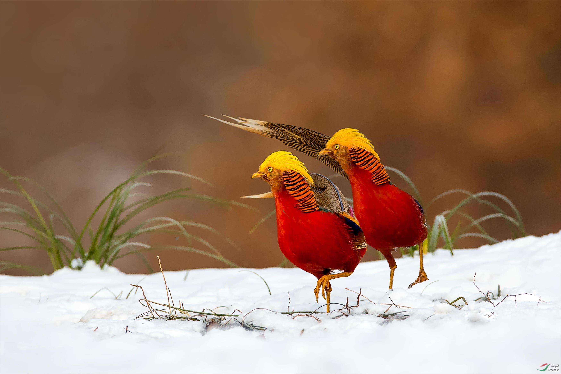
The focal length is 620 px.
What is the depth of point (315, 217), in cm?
122.9
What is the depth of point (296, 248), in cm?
122.8
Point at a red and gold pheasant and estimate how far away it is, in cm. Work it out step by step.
Position in the image: (367, 184)
Edges: (225, 116), (427, 277)
Apparent span = √((427 - 225)² + (277 - 116)²) = 258 px
Physical span ≈ 52.8 cm
Distance from the camera = focal length · physical span / apparent span = 620 · 52.8 / 258 = 126.9 cm
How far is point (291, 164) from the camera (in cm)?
121.8
